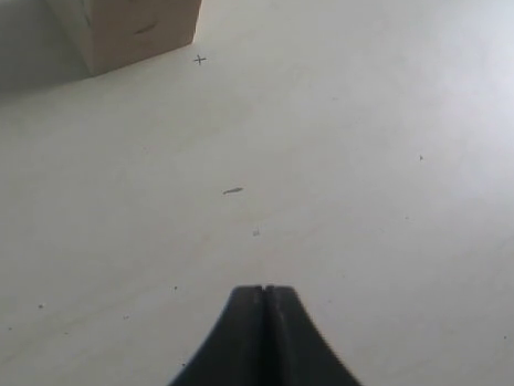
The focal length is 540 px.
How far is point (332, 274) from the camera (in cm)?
34.4
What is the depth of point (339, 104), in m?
0.41
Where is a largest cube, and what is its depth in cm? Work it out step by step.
Pixel: (144, 13)
Edges: (50, 8), (199, 8)
Span in pixels = 199 - 50 = 149 px
True span: about 10.1 cm
Depth = focal length * true span / span in pixels = 540 * 10.1 / 149 = 36.6 cm
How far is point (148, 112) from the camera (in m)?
0.36
